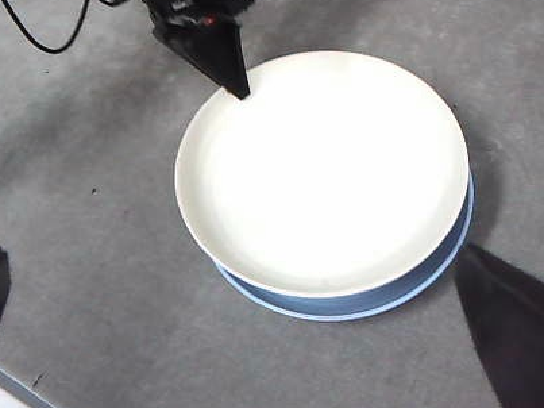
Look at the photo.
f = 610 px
To fit around the white plate @ (323,170), the fingers should spread 20.0 cm.
Along the camera's viewing axis, the white plate @ (323,170) is 45.7 cm out.
The blue plate @ (438,269) sits 39.0 cm from the camera.
